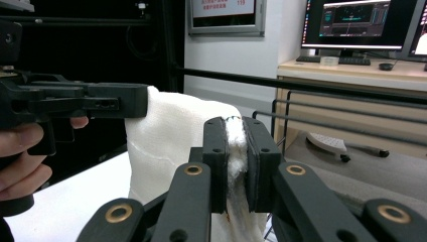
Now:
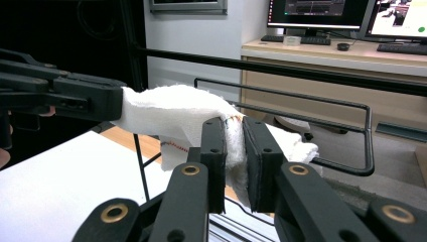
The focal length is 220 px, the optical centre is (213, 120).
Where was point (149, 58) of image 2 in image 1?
[186, 78]
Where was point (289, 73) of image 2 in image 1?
[332, 92]
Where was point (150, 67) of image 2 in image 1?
[186, 85]
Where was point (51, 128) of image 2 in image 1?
[93, 141]
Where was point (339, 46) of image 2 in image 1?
[382, 66]
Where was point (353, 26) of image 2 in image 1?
[395, 46]
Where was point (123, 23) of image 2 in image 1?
[165, 45]
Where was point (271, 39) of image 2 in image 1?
[307, 60]
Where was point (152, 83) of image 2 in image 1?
hidden
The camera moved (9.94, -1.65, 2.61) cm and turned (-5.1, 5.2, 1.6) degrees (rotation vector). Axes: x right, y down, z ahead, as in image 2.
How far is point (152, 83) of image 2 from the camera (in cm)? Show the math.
Same point in image 1: hidden, so can't triangulate
Depth by eye: about 191.1 cm
